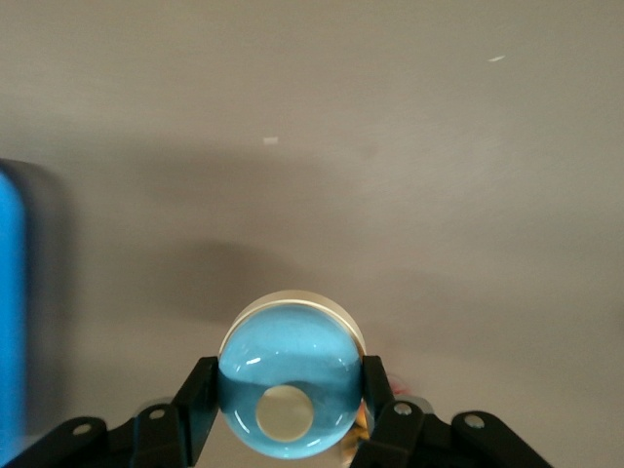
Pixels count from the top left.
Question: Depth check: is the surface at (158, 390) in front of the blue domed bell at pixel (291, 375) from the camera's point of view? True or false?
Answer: False.

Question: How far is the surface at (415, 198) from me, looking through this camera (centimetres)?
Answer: 28.1

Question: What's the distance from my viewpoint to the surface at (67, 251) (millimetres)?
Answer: 281

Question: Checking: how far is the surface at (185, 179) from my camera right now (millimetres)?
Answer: 274

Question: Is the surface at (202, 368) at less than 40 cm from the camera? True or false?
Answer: True.

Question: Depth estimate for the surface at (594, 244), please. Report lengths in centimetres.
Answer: 29.0

